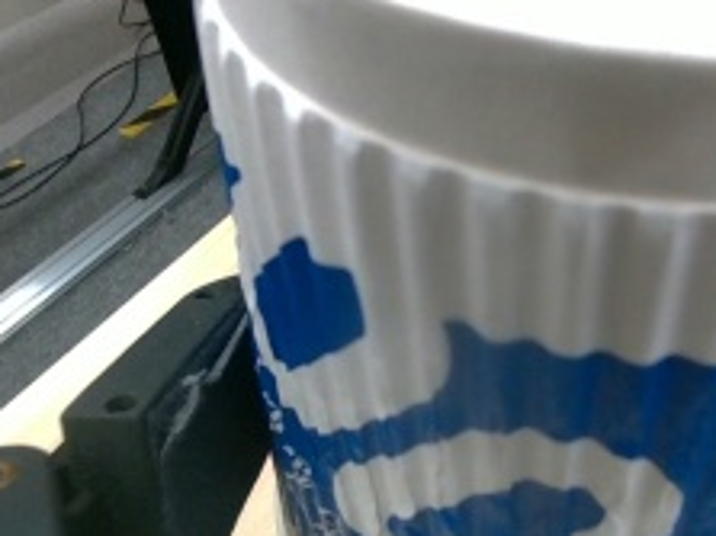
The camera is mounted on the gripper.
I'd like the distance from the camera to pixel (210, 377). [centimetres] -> About 7.8 cm.
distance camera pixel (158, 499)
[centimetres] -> About 7.2 cm.
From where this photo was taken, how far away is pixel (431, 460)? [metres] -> About 0.060 m.
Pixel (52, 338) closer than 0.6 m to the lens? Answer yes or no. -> No.
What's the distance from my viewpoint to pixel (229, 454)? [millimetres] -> About 81 mm.
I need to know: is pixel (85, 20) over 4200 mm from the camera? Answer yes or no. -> No.
